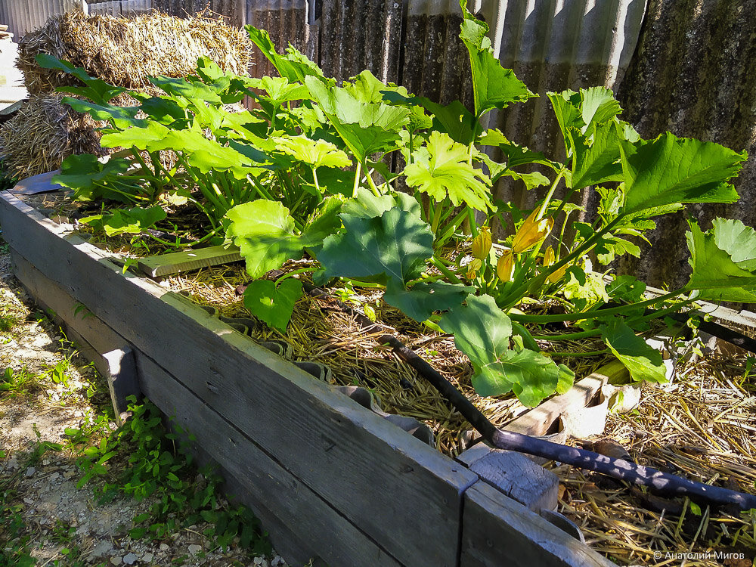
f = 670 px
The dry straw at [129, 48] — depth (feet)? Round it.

8 ft

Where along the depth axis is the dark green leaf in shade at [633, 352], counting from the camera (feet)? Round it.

4 ft

